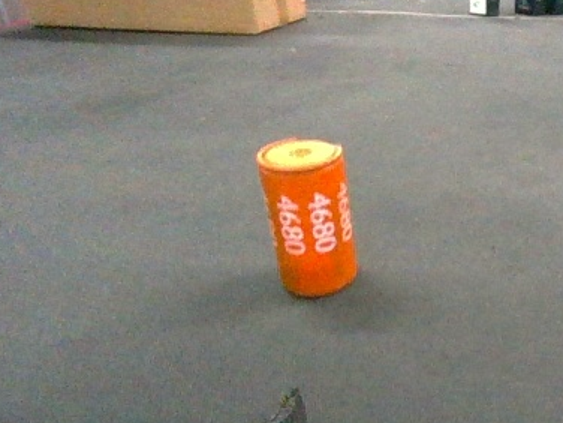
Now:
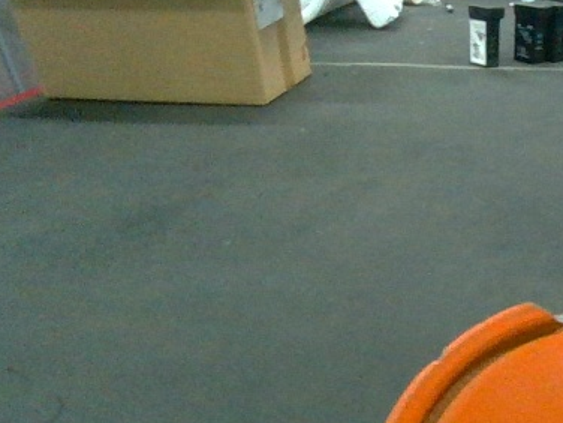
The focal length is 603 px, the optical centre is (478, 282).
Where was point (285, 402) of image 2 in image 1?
[246, 225]
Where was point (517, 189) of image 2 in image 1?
[512, 91]
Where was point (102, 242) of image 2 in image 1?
[69, 118]
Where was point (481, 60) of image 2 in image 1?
[480, 10]
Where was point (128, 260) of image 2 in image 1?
[93, 129]
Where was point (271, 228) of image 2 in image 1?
[250, 111]
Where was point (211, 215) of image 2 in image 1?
[189, 102]
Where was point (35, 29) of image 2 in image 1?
out of view
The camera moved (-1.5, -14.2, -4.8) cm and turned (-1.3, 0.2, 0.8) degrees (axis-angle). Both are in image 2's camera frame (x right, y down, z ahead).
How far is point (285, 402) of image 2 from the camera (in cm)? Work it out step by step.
Match in image 1: (246, 225)
Lens distortion: small
Corrected for the turn = (246, 225) rotated by (1.3, -0.2, -0.8) degrees = (242, 214)
Shift in y = 214 - 402 = -188 px
Pixels from centre = 214 - 282 = -68 px
Depth = (focal length * move down - pixels from centre * move ahead) / shift = (603 * (-14.2) - (-68) * (-4.8)) / (-188) = (-8562.6 - 326.4) / (-188) = -8889 / (-188) = 47.3 cm
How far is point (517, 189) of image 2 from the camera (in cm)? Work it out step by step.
Match in image 1: (512, 91)
Lens distortion: small
Corrected for the turn = (512, 91) rotated by (1.3, -0.2, -0.8) degrees = (507, 75)
Shift in y = 75 - 189 = -114 px
Pixels from centre = 75 - 282 = -207 px
Depth = (focal length * move down - pixels from centre * move ahead) / shift = (603 * (-14.2) - (-207) * (-4.8)) / (-114) = (-8562.6 - 993.6) / (-114) = -9556.2 / (-114) = 83.8 cm
